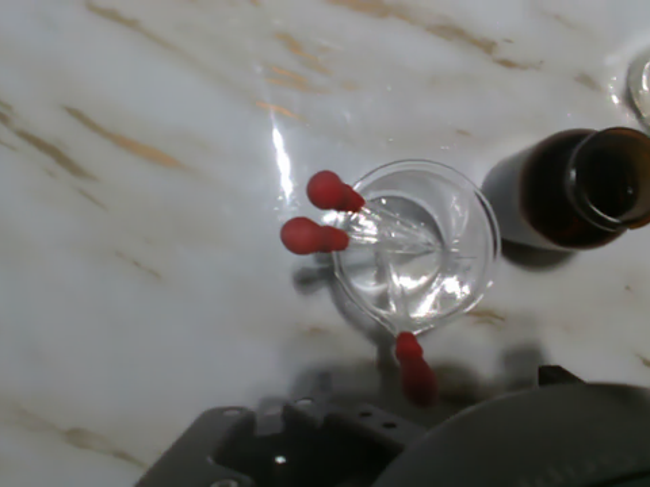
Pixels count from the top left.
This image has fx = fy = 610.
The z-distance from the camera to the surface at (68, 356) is 34 centimetres.
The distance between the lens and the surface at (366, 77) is 35 centimetres.
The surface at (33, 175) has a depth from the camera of 34 centimetres.
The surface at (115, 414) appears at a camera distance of 33 centimetres.
